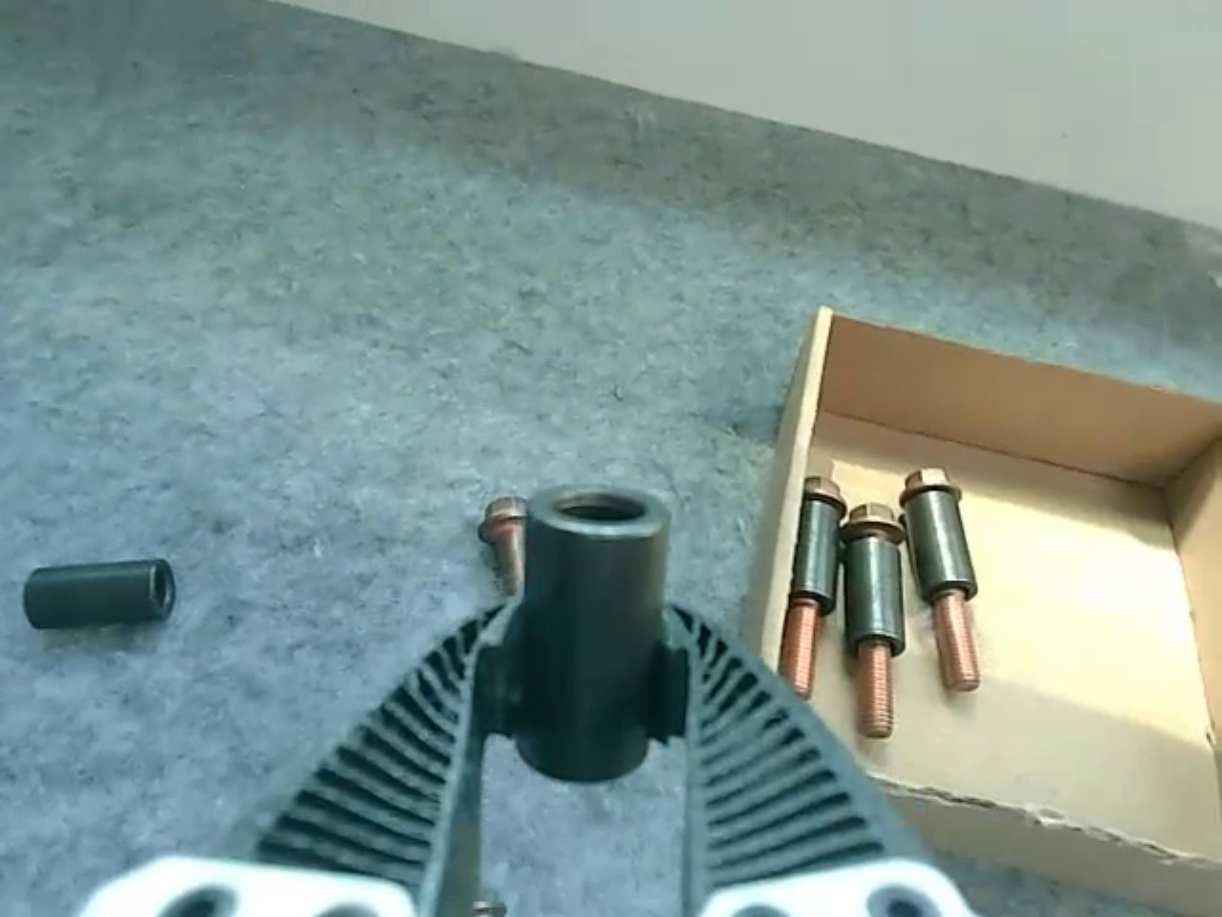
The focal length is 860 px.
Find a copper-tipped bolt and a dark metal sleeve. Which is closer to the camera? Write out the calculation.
Copper-tipped bolt: pixel (503, 530), depth ≈ 27.2 cm
Dark metal sleeve: pixel (128, 591), depth ≈ 24.6 cm
Compare the depths: 24.6 < 27.2
Answer: dark metal sleeve
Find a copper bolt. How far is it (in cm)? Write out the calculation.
Location: (875, 702)
Edge pixels: (875, 639), (875, 738)
Apparent size = 738 − 639 = 99 px
Real size ≈ 2.9 cm
Depth = focal length × real size ÷ apparent size = 860 × 2.9 ÷ 99 = 25.2 cm
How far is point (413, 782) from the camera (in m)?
0.088
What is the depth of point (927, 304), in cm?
37.8
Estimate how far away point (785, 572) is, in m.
0.226
